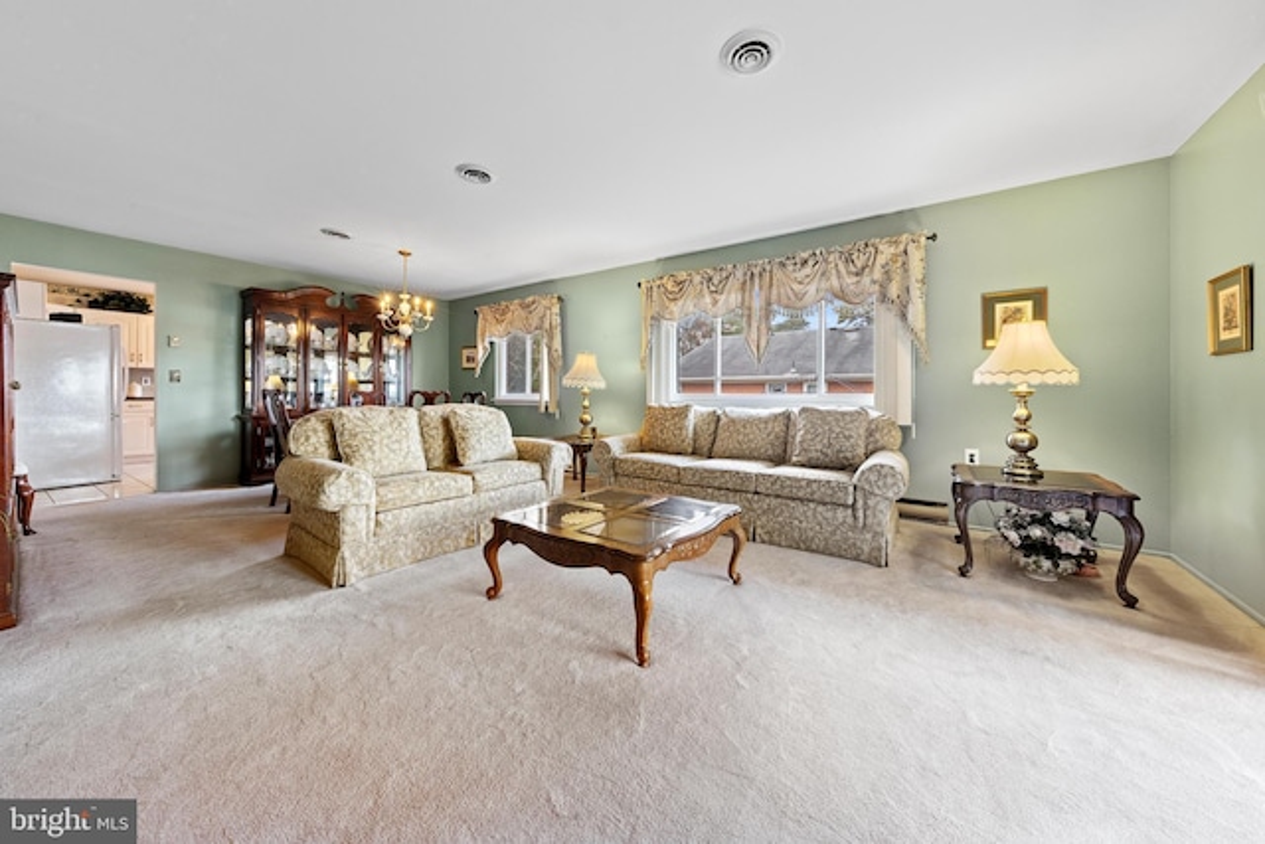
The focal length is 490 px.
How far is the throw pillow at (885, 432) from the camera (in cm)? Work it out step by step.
Endpoints: (881, 414), (881, 451)
Physical size: about 25.1 cm
Apparent size = 451 - 414 = 37 px
Depth = focal length * physical size / apparent size = 490 * 25.1 / 37 = 332.4 cm
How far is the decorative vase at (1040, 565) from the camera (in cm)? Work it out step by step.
Endpoints: (1012, 559), (1078, 568)
Physical size: about 34.8 cm
Apparent size = sqrt((1078 - 1012)^2 + (568 - 559)^2) = 67 px
Depth = focal length * physical size / apparent size = 490 * 34.8 / 67 = 254.5 cm
